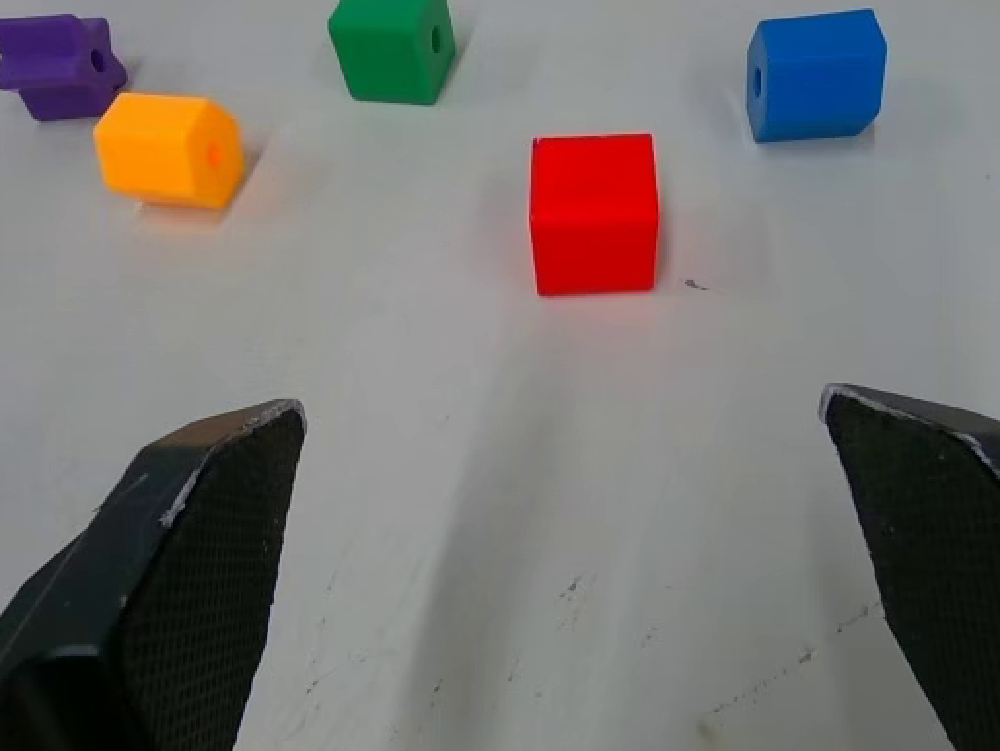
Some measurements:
Edge to edge, how wide is the red block at <594, 183>?
A) 131 millimeters B) 79 millimeters C) 29 millimeters D) 48 millimeters
Answer: C
Which one is more distant from the lens: the blue block at <818, 65> or the purple block at <57, 61>?
A) the blue block B) the purple block
Answer: B
i need the depth for the yellow-orange block at <170, 148>
A) 108 millimeters B) 207 millimeters
Answer: B
